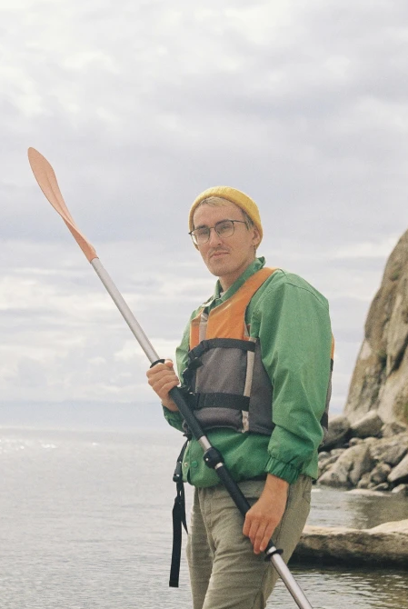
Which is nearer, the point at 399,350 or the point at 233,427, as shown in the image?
the point at 233,427

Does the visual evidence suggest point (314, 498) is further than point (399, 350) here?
No

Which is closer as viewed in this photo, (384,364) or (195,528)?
(195,528)

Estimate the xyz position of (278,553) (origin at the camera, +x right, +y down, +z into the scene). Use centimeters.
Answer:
(29, 96, 353)

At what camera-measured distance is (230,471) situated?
362 cm

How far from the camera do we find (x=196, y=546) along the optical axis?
390 cm

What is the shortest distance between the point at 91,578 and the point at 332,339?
6.57 metres

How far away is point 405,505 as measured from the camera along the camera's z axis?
17.7 meters

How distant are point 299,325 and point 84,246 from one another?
1581mm

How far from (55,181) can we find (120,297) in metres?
1.06

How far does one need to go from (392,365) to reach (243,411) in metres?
31.1

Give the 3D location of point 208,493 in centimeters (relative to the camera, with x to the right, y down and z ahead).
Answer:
(2, 78, 376)

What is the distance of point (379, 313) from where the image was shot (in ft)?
131

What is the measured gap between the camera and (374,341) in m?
39.3

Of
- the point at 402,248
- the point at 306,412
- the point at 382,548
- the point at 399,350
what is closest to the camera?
the point at 306,412

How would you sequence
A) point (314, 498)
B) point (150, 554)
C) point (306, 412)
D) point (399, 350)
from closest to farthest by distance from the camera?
point (306, 412) < point (150, 554) < point (314, 498) < point (399, 350)

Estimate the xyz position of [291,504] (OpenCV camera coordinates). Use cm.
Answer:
(34, 79, 361)

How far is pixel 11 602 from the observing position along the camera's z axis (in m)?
8.15

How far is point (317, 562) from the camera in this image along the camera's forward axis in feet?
29.7

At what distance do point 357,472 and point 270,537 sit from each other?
21.2m

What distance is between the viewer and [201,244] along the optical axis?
4014 millimetres

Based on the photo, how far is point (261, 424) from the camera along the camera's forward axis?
142 inches

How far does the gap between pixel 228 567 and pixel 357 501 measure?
16.3 m
